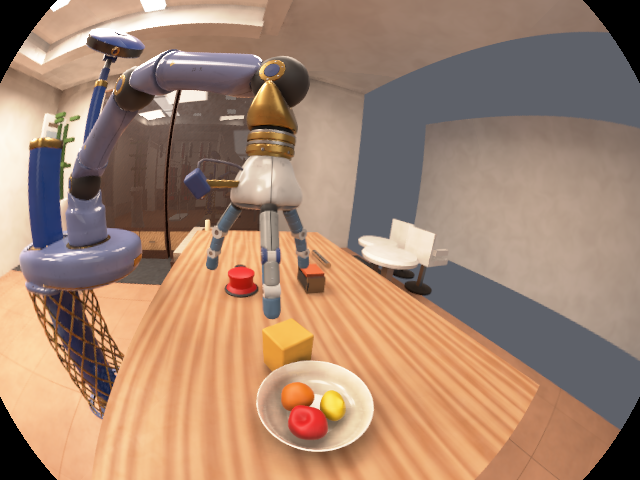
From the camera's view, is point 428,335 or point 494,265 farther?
point 494,265

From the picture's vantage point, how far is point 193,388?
261mm

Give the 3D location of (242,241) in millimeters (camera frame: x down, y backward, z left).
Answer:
(8, -1133, 428)

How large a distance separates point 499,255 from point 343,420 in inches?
170.36

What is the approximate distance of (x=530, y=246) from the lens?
241.5cm

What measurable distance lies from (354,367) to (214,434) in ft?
0.95

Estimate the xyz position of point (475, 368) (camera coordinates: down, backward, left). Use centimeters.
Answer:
(29.9, -34.3, -36.2)

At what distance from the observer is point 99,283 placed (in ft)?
1.11

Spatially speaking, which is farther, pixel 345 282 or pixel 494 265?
pixel 494 265

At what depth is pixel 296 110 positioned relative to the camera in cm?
322.8

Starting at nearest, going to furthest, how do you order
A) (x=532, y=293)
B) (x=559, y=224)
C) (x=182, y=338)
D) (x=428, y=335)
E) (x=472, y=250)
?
1. (x=182, y=338)
2. (x=428, y=335)
3. (x=559, y=224)
4. (x=532, y=293)
5. (x=472, y=250)

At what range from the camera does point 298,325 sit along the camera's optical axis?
0.37 meters

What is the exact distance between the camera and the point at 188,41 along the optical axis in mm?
1626

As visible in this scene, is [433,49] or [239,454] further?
[433,49]

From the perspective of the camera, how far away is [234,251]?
3.156 feet

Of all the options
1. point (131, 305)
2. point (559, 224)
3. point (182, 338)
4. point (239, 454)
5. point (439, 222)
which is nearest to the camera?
point (239, 454)

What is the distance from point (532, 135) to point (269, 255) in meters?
4.64

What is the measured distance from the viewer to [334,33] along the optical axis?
5.783 feet

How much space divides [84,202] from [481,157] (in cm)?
513.5

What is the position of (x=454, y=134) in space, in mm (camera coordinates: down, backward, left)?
(-2397, -3802, -3056)

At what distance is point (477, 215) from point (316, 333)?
14.559 feet

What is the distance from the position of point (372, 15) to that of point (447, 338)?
2790 millimetres

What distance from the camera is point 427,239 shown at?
2.29m
